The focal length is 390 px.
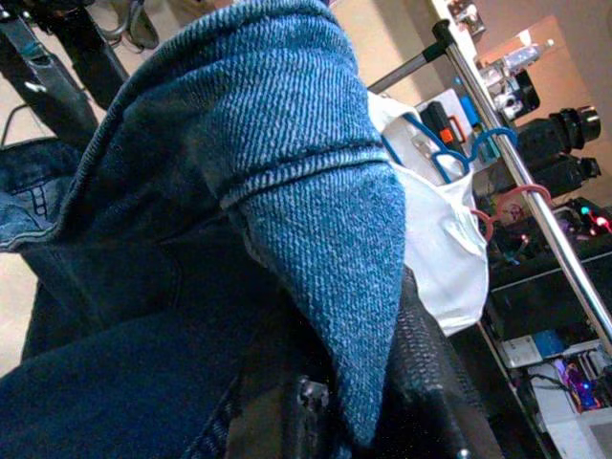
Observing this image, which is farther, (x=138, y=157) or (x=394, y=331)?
(x=138, y=157)

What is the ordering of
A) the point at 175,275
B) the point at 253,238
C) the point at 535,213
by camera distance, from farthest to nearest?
the point at 535,213 > the point at 175,275 > the point at 253,238

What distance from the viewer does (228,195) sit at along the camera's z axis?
6.2 cm

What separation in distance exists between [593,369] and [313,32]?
1.390 m

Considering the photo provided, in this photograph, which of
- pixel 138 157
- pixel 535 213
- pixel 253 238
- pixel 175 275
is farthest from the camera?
pixel 535 213

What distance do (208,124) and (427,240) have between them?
544mm

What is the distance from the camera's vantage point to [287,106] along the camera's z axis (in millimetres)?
60

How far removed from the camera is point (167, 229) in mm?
116

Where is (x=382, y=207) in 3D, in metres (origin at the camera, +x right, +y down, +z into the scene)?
(0.013, -0.003, 0.063)

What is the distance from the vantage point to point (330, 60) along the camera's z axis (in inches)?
2.62

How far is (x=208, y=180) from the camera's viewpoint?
66 millimetres

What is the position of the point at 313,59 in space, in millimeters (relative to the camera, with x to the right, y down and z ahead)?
(1, -28, 64)

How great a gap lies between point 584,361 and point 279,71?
4.541 ft

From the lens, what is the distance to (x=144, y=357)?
0.117m

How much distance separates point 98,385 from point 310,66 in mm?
114

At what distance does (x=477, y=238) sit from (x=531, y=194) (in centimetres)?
9.3

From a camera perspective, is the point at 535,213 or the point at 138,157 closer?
the point at 138,157

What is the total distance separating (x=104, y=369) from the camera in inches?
4.76

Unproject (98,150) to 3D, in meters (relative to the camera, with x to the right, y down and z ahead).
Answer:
(-0.050, -0.018, 0.091)

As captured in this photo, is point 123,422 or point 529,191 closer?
point 123,422

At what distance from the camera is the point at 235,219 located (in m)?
0.063

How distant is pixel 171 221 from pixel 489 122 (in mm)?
604

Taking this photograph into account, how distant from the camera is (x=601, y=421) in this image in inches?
40.53
